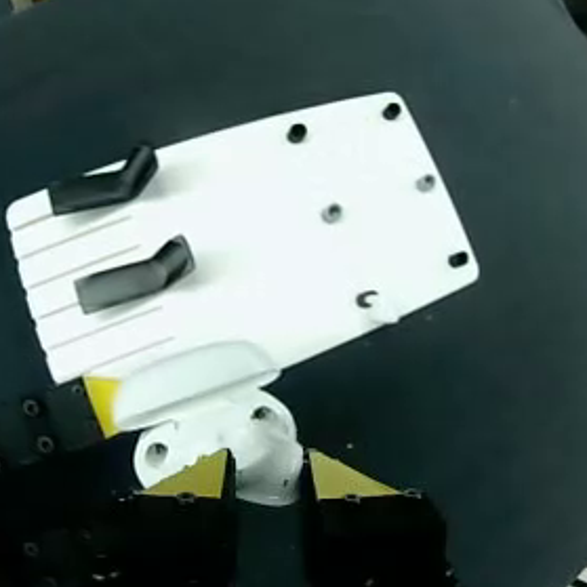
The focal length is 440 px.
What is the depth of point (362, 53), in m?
0.33
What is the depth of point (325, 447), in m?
0.28
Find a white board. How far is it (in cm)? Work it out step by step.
Location: (282, 274)
Endpoints: (206, 135), (278, 366)
Apparent span = √((278 - 206)² + (366 - 135)²) = 242 px
Physical span ≈ 15.7 cm
Distance from the camera = focal length · physical span / apparent span = 440 · 15.7 / 242 = 28.5 cm
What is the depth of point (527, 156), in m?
0.35
